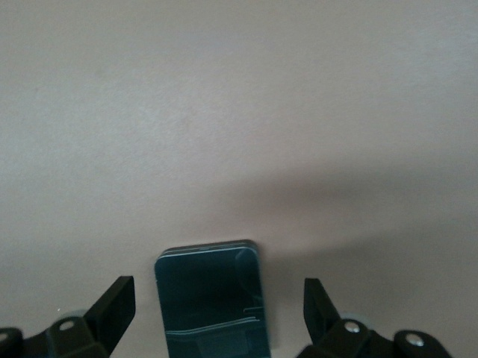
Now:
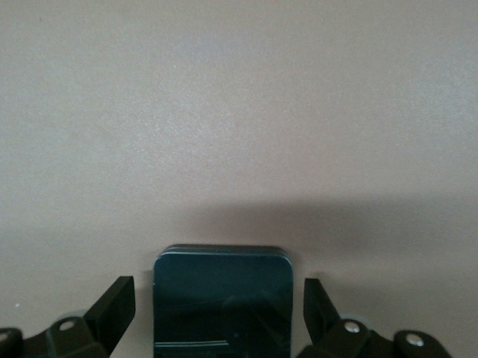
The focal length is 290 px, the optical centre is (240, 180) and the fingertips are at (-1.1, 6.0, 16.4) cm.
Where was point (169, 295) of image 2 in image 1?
[172, 291]
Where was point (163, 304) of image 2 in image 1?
[168, 299]
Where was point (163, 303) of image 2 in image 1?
[168, 298]
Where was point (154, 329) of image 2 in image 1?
[163, 320]
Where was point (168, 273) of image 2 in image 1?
[168, 272]
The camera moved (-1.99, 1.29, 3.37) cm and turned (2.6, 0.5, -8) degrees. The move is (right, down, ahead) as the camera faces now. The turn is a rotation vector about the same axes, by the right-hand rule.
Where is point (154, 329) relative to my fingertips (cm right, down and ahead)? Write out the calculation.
Same point in image 1: (163, 320)
Lens distortion: small
Corrected for the turn = (163, 320) rotated by (-2.6, -0.5, 8) degrees = (138, 324)
Shift in x = 138 - 154 = -16 px
Pixels from centre = 138 - 240 = -102 px
Depth = (focal length * move right - pixels from centre * move ahead) / shift = (290 * (-1.99) - (-102) * 3.37) / (-16) = (-577.1 - (-343.74)) / (-16) = -233.36 / (-16) = 14.6 cm
Right of the camera = (x - centre x) * depth / focal length = (154 - 240) * 14.6 / 290 = -4.3 cm
Down from the camera = (y - centre y) * depth / focal length = (329 - 180) * 14.6 / 290 = 7.5 cm
From the fingertips = (right, down, depth) - fingertips = (-4.3, 7.5, 14.6) - (-1.1, 6.0, 16.4) = (-3.2, 1.5, -1.8) cm
Would the fingertips close on that exact spot? maybe
